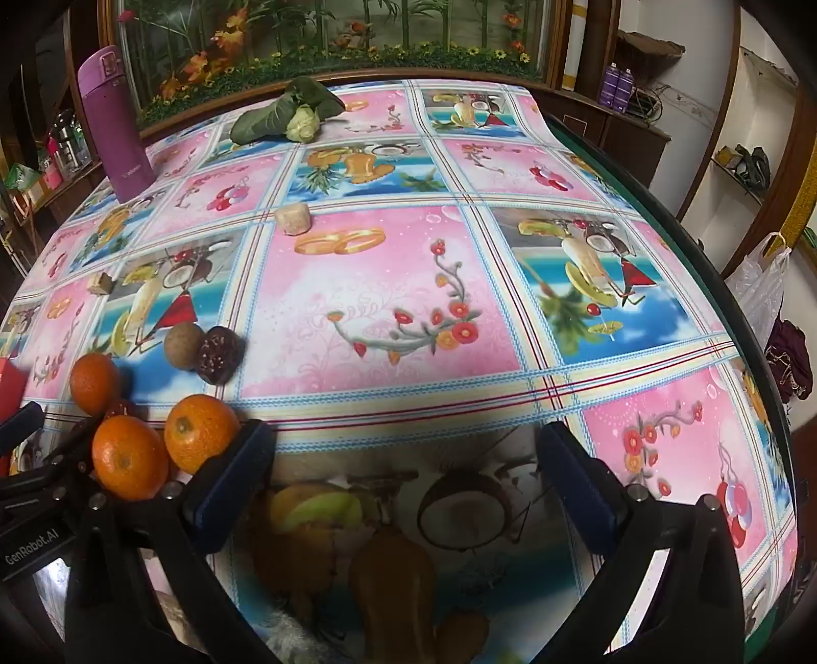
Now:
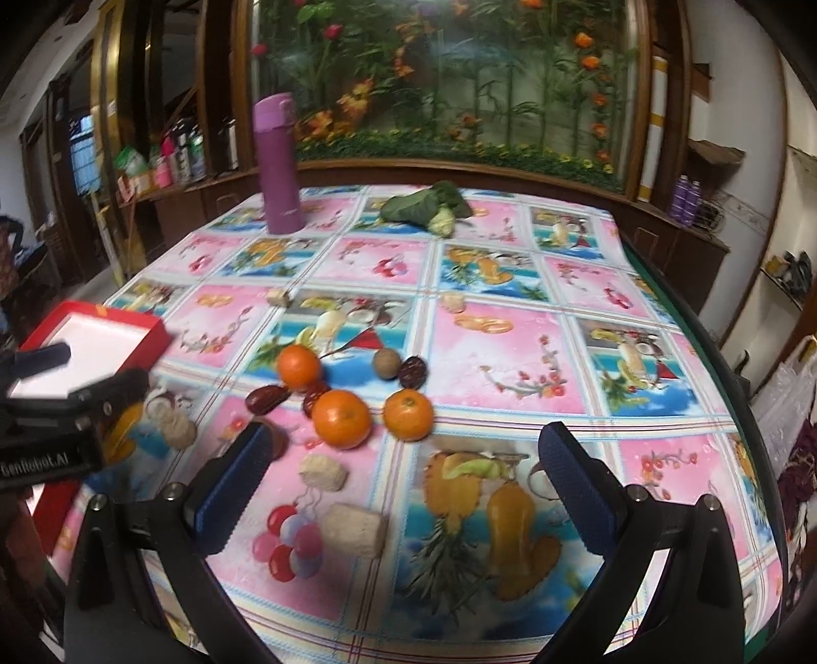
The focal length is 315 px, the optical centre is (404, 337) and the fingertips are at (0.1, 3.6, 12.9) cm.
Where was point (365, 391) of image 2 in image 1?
[171, 396]
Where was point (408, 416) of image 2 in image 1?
[189, 449]
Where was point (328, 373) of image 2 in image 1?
[133, 377]
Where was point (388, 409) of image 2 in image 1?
[167, 438]
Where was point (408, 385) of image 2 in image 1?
[208, 379]
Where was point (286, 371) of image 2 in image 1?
[78, 394]
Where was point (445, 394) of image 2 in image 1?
[269, 377]
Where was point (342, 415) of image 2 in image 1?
[116, 461]
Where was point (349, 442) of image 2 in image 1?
[141, 494]
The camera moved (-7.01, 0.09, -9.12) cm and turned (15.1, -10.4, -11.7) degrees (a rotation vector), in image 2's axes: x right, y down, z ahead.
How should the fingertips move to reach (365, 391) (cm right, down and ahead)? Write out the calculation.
In image 1: (171, 396)
Lens distortion: too large to triangulate
Depth by eye ≈ 22.1 cm
Right of the camera = (x - centre x) * depth / focal length = (365 - 404) * 22.1 / 315 = -2.7 cm
Down from the camera = (y - centre y) * depth / focal length = (391 - 337) * 22.1 / 315 = 3.8 cm
From the fingertips = (right, down, depth) - fingertips = (-2.7, 3.8, 22.1) - (0.1, 3.6, 12.9) = (-2.8, 0.2, 9.2) cm
Would closing now pinch that exact spot? no
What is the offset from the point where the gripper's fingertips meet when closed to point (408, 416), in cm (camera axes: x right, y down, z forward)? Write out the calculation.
In image 1: (189, 449)
Lens distortion: too large to triangulate
Depth by eye ≈ 17.7 cm
Right of the camera ≈ 0.2 cm
Down from the camera ≈ 4.6 cm
From the fingertips = (right, down, depth) - fingertips = (0.2, 4.6, 17.7) - (0.1, 3.6, 12.9) = (0.1, 1.0, 4.8) cm
Would closing now pinch that exact spot? no
